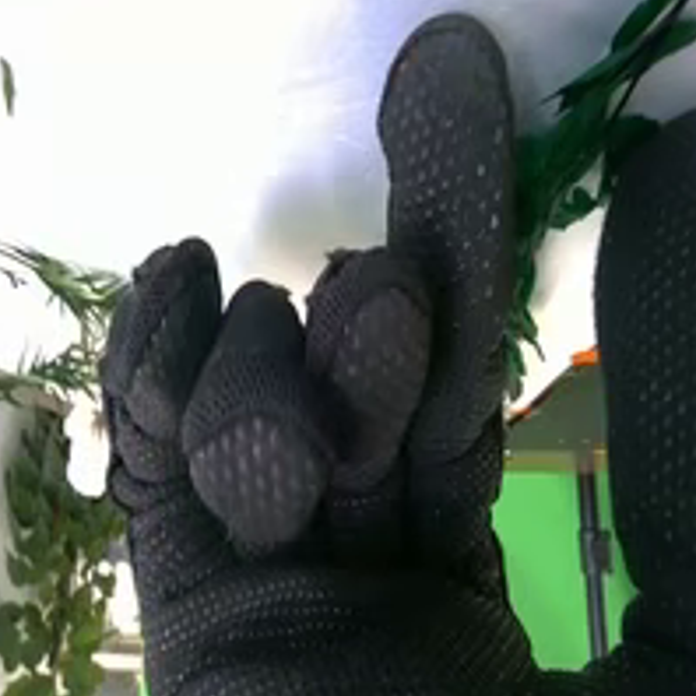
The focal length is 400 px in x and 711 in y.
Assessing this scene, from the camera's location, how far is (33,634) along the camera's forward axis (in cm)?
240.8

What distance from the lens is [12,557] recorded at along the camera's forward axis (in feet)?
8.004

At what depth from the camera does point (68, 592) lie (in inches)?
101.80

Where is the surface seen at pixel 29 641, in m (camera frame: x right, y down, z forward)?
(-1.971, 1.024, 2.393)

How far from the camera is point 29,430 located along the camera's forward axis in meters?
2.645

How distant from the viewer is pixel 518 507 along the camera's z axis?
1258 mm

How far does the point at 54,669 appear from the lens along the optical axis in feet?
8.114

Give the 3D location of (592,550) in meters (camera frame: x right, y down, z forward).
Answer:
(0.304, 0.142, 0.501)

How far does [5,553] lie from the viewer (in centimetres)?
245.7

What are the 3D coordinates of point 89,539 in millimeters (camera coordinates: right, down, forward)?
(-1720, 718, 2580)

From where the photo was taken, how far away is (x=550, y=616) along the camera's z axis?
1.222m

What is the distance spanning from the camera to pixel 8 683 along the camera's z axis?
2.345m
